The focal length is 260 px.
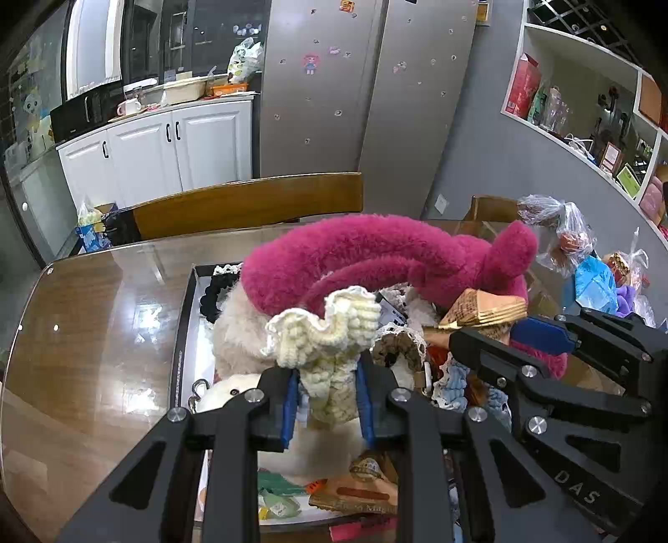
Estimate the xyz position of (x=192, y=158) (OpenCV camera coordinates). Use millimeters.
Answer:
(-773, -695, 1204)

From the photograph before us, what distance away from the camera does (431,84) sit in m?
0.829

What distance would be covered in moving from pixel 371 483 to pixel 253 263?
0.453 ft

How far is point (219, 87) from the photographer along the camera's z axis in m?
1.054

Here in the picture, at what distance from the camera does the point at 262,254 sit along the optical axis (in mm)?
138

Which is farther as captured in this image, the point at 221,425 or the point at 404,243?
the point at 404,243

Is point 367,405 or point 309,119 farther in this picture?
point 309,119

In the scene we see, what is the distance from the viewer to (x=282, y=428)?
0.070m

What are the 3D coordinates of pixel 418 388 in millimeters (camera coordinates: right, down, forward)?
(62, 74, 154)

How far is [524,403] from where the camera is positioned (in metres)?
0.063

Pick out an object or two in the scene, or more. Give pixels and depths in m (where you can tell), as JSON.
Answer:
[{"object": "black tray", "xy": [184, 334], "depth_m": 0.178}, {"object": "snack packet", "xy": [484, 309], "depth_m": 0.125}, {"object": "cream crocheted scrunchie", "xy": [330, 334], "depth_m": 0.090}, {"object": "glass-topped table", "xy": [96, 334]}]

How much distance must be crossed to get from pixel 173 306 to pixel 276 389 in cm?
20.0

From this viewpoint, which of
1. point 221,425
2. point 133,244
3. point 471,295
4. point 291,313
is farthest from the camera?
point 133,244

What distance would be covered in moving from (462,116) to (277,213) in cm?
116.4

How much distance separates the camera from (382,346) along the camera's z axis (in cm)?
17.4

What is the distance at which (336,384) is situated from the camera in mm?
100

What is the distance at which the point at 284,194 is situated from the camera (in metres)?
0.409

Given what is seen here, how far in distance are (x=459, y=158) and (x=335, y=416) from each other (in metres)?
1.350
